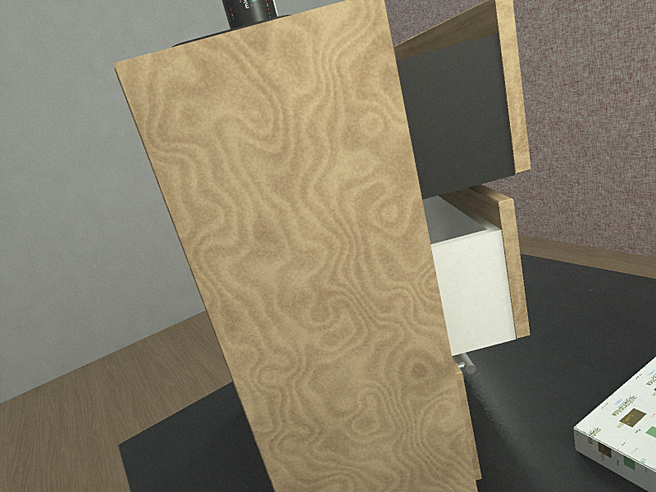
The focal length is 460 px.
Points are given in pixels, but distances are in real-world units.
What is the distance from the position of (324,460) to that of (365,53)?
32.7 centimetres

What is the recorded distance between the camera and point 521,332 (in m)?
0.398

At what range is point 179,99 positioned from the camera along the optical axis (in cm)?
29.8

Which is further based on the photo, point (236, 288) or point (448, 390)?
point (448, 390)

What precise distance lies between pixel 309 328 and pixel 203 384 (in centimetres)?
238.6

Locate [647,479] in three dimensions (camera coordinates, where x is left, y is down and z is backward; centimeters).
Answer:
(-28.4, 20.7, -40.7)

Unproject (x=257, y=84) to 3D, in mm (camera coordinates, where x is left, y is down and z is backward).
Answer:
(46, -106, -299)

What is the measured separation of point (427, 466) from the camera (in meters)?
0.407

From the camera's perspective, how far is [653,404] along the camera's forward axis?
46.2 cm

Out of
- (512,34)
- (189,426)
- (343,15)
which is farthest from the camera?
(189,426)

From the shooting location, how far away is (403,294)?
0.353 m

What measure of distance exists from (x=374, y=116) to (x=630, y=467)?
1.296 feet

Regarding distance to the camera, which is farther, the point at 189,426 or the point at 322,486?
the point at 189,426

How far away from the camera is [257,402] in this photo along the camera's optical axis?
0.374m

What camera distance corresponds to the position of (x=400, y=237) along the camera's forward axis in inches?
13.33

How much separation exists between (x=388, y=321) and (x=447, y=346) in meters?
0.055

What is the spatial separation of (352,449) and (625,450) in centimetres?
25.5

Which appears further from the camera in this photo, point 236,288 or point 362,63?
point 236,288

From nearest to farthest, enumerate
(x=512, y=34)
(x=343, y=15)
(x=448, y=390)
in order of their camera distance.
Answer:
1. (x=343, y=15)
2. (x=512, y=34)
3. (x=448, y=390)

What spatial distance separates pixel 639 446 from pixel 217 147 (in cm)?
45.5

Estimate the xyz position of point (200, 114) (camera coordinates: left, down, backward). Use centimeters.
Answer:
(8.4, -8.7, -30.2)

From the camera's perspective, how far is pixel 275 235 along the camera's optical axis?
13.04 inches

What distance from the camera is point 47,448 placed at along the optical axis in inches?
92.32
